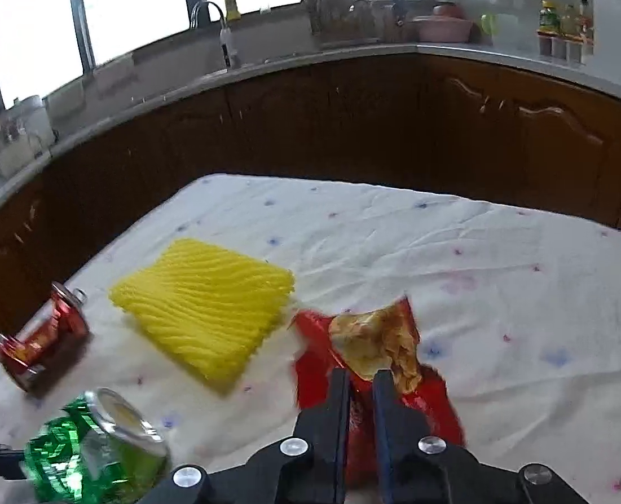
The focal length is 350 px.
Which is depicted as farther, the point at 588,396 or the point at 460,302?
the point at 460,302

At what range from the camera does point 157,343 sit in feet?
0.746

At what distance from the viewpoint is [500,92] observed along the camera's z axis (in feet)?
2.567

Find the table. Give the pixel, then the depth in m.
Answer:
(575,354), 0.149 m

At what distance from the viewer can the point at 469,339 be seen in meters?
0.179

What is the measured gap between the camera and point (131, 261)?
0.334 meters

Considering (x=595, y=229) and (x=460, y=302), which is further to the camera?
(x=595, y=229)

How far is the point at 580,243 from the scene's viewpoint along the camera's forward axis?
22.2cm

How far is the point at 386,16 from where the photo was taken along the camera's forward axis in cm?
132.8

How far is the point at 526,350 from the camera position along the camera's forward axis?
0.532 feet

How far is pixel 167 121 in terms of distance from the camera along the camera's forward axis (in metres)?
1.066

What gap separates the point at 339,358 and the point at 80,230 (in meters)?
1.353

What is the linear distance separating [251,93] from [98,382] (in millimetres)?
1093

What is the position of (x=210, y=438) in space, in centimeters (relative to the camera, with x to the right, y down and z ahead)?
(-5.7, 9.7, 16.0)

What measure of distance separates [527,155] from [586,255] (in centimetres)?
68.9

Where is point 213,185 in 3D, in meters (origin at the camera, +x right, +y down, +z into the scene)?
(-0.132, -0.091, 0.454)

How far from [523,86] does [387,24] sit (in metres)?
0.943

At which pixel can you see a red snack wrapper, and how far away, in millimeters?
(429, 399), 120 millimeters

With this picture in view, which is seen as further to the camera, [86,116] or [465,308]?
[86,116]
